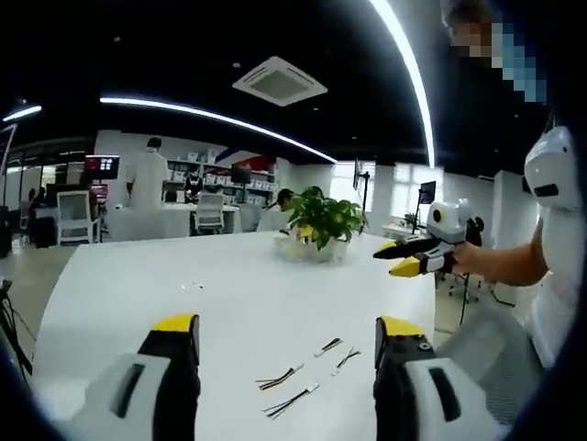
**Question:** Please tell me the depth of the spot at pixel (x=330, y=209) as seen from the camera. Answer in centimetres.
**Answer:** About 82.8 cm.

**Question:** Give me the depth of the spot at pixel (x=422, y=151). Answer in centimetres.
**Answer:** Maybe 371.9 cm.

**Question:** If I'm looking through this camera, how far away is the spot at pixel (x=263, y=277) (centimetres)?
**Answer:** About 64.4 cm.

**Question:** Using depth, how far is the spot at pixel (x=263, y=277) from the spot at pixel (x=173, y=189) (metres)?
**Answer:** Just about 4.917 m.

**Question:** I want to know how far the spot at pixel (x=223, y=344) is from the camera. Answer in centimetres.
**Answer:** It's roughly 30.1 cm from the lens.

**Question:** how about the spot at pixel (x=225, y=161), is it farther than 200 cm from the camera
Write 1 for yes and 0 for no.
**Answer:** 1

